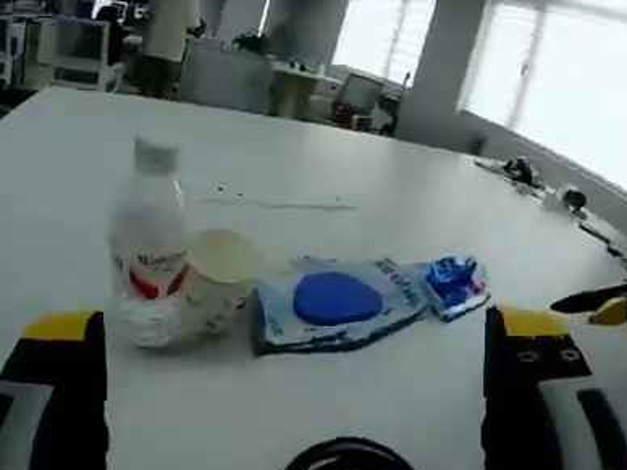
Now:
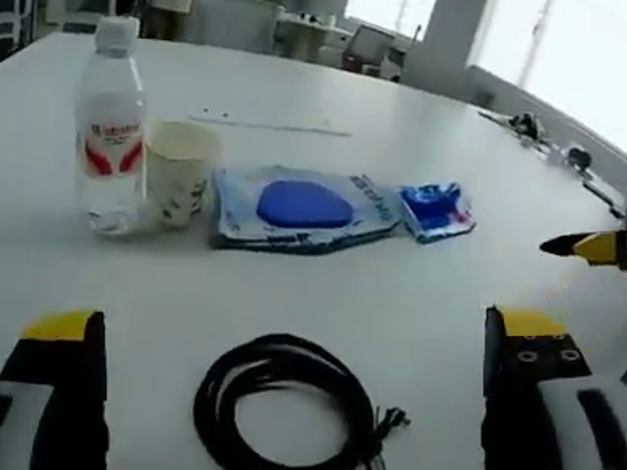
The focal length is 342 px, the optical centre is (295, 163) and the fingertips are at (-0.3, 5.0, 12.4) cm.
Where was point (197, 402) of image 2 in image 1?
out of view
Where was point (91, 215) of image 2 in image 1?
[129, 325]
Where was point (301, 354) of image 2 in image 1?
[364, 450]
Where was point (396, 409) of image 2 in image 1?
out of view
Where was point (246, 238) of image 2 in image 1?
[290, 342]
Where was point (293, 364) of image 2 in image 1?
[357, 460]
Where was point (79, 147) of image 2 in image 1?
[120, 267]
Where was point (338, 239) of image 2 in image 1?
[374, 332]
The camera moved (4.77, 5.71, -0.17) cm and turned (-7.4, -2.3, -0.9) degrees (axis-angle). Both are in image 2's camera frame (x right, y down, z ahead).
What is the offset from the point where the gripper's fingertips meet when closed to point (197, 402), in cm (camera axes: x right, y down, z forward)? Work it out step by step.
Same point in image 1: out of view, so can't triangulate
Estimated depth ~ 15.7 cm
Right of the camera ~ -5.7 cm
Down from the camera ~ 13.9 cm
From the fingertips = (right, down, depth) - fingertips = (-5.7, 13.9, 15.7) - (-0.3, 5.0, 12.4) = (-5.4, 8.9, 3.3) cm
Between the fingers? no
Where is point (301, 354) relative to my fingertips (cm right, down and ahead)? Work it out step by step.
Same point in image 1: (364, 450)
Lens distortion: too large to triangulate
Estimated depth ~ 20.4 cm
Right of the camera ~ 0.4 cm
Down from the camera ~ 12.8 cm
From the fingertips = (right, down, depth) - fingertips = (0.4, 12.8, 20.4) - (-0.3, 5.0, 12.4) = (0.7, 7.8, 8.0) cm
Between the fingers? no
